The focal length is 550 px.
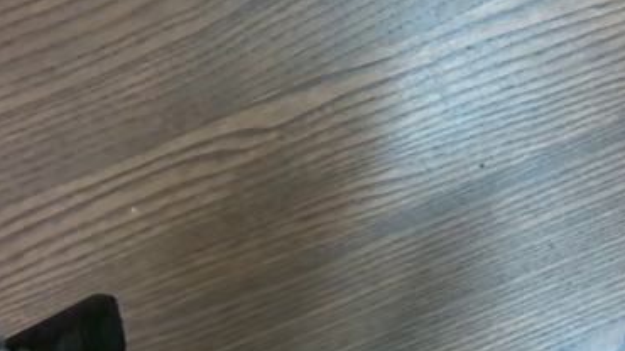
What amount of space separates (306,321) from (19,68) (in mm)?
173

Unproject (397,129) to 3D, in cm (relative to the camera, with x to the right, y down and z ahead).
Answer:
(3.9, -2.1, 24.8)

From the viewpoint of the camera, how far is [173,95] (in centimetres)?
26.0

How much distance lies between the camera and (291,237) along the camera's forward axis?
0.260 metres

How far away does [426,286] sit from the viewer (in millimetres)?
255

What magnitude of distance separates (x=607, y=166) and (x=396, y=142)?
3.91 inches

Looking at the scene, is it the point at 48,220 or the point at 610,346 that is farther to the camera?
the point at 48,220

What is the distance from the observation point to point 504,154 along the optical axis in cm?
24.3

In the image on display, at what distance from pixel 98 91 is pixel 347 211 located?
125mm

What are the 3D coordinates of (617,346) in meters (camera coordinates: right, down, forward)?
(0.144, 0.082, 0.246)

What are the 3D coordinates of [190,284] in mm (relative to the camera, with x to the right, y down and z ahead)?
(-55, 50, 269)

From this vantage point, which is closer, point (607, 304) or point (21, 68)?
point (607, 304)

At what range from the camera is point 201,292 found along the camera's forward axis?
0.269 m

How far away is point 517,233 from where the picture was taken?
0.246 m

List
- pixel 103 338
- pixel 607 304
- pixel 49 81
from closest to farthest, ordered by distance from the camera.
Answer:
pixel 103 338 < pixel 607 304 < pixel 49 81

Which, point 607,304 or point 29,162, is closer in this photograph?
point 607,304

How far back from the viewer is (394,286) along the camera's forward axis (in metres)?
0.257

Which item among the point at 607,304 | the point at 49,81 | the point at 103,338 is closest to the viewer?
the point at 103,338

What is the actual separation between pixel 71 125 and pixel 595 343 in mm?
263

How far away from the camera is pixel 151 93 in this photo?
26.1cm

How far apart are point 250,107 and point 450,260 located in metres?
0.116

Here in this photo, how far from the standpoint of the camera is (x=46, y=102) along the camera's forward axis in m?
0.268

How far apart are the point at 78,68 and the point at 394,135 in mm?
146
